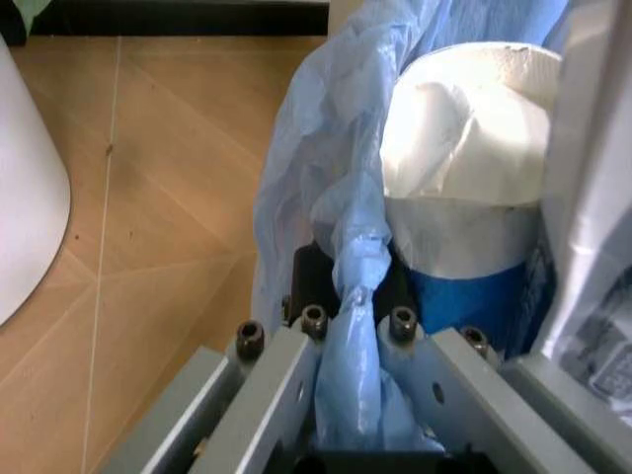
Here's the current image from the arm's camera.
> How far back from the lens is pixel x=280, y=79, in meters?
0.703 m.
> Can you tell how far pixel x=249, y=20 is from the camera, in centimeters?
72.5 cm.
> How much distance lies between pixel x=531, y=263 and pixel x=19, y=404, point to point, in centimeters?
53.2 cm.
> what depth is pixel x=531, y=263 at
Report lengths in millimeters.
103 mm.
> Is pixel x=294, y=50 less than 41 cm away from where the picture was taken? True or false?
False.
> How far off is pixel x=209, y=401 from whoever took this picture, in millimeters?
77 mm.
